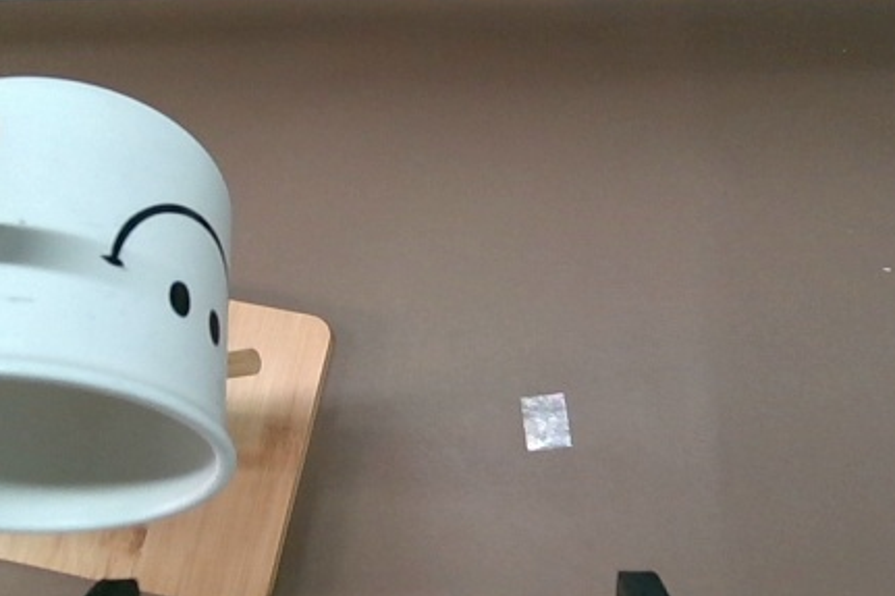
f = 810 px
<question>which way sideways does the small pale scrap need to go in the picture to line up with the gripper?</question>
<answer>Left</answer>
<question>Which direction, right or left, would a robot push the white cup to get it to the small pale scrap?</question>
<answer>Right</answer>
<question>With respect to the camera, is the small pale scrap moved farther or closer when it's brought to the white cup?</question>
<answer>Closer</answer>
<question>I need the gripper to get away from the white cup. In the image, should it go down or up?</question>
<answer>Down</answer>
